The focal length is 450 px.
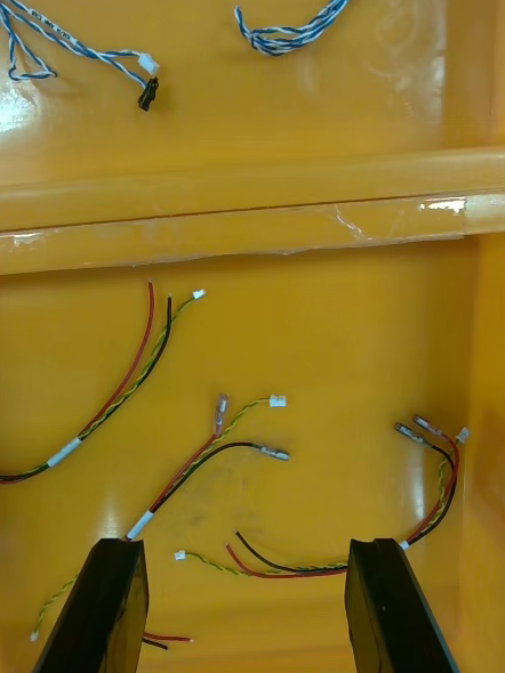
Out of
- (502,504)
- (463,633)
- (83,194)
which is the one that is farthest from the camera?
(463,633)

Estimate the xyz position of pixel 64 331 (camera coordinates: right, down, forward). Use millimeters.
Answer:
(-99, -3, 237)

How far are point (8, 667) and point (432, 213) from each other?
372 millimetres

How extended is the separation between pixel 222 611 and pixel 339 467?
0.127 metres

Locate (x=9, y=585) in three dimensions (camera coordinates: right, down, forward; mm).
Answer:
(-152, 157, 279)

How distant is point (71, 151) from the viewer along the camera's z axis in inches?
8.37

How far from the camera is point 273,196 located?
0.162 meters

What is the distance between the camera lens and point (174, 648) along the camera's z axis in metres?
0.298

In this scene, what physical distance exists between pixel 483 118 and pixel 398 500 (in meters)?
0.214

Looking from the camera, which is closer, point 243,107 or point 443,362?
point 243,107

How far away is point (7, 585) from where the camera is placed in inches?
10.99

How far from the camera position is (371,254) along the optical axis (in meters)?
0.233

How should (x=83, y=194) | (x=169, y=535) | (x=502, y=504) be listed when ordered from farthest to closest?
(x=169, y=535)
(x=502, y=504)
(x=83, y=194)

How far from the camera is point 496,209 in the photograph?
0.544 ft

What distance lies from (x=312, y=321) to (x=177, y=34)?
0.150 metres

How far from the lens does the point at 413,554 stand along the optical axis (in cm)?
28.5

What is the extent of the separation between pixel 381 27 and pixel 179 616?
351mm

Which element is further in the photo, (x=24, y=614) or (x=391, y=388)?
(x=24, y=614)

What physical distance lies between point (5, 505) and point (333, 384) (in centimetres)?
20.5

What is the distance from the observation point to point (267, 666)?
30.0cm

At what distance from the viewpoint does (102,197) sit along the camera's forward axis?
15.9 cm

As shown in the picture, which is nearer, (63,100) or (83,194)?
(83,194)

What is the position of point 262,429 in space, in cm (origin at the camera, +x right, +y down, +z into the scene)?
(0.5, 5.3, 25.6)
